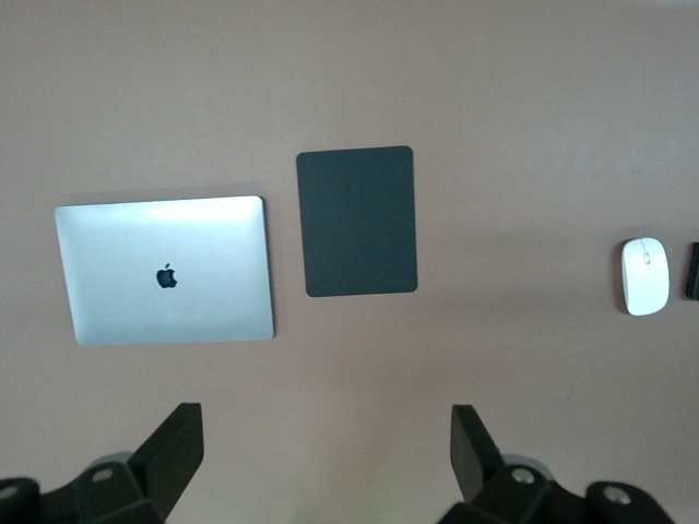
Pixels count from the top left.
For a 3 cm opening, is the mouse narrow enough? no
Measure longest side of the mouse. The true length of the mouse, not its pixel size, is 11.2 cm.
